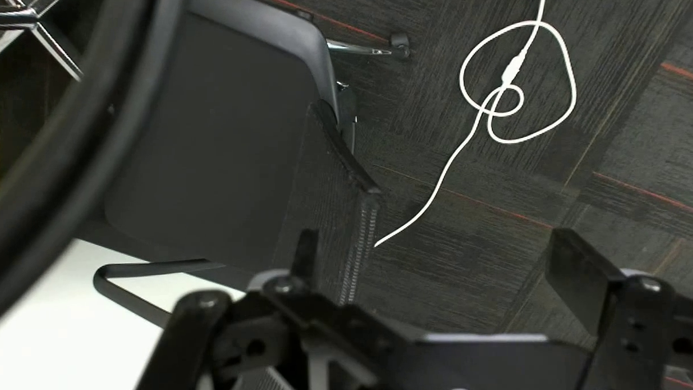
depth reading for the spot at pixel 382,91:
119.0 cm.
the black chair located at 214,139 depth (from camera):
78.5 cm.
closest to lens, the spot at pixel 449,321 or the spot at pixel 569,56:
The spot at pixel 569,56.
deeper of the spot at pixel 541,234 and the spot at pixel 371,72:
The spot at pixel 541,234.
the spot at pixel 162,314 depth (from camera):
75.8 cm.
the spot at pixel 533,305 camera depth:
147.4 cm.
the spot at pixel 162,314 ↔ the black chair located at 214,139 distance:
33.0 cm.
